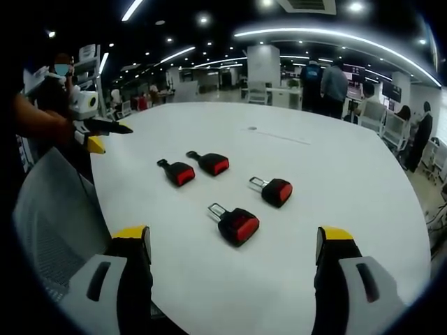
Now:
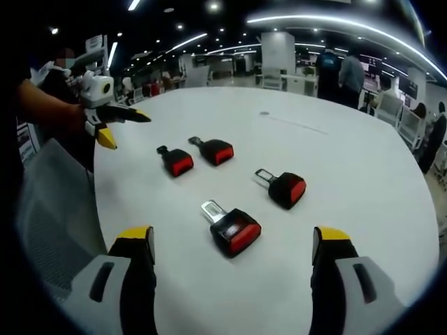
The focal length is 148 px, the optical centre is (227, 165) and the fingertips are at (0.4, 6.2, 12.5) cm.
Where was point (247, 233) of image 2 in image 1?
[249, 225]
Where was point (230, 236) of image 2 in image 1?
[236, 228]
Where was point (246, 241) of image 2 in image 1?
[248, 232]
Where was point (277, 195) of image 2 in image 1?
[269, 197]
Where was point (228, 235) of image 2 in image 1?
[235, 228]
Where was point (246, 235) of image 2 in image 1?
[249, 227]
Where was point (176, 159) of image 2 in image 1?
[178, 171]
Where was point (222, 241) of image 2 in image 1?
[229, 233]
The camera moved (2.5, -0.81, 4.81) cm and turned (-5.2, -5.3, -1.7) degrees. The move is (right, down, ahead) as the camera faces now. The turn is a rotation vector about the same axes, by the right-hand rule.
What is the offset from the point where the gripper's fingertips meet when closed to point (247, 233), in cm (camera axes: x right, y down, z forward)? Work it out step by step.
Same point in image 1: (249, 225)
Lens distortion: small
With the camera's turn undone = (249, 225) rotated by (5.2, 5.3, 1.7) degrees = (261, 212)
Shift in y = 212 - 233 = -21 px
Pixels from centre = 212 - 165 = 47 px
Depth = (focal length * move down - pixels from centre * move ahead) / shift = (148 * (-0.81) - 47 * 4.81) / (-21) = (-119.88 - 226.07) / (-21) = -345.95 / (-21) = 16.5 cm
Right of the camera: about 2.5 cm
Down from the camera: about 8.3 cm
From the fingertips = (right, down, depth) - fingertips = (2.5, 8.3, 16.5) - (0.4, 6.2, 12.5) = (2.1, 2.1, 4.0) cm
If I closed now, would that point be between the fingertips? no
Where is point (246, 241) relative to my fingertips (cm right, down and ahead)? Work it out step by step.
Same point in image 1: (248, 232)
Lens distortion: small
With the camera's turn undone = (248, 232) rotated by (5.2, 5.3, 1.7) degrees = (259, 218)
Shift in y = 218 - 241 = -23 px
Pixels from centre = 218 - 165 = 53 px
Depth = (focal length * move down - pixels from centre * move ahead) / shift = (148 * (-0.81) - 53 * 4.81) / (-23) = (-119.88 - 254.93) / (-23) = -374.81 / (-23) = 16.3 cm
Right of the camera: about 2.3 cm
Down from the camera: about 9.3 cm
From the fingertips = (right, down, depth) - fingertips = (2.3, 9.3, 16.3) - (0.4, 6.2, 12.5) = (1.9, 3.1, 3.8) cm
If I closed now, would that point be between the fingertips? no
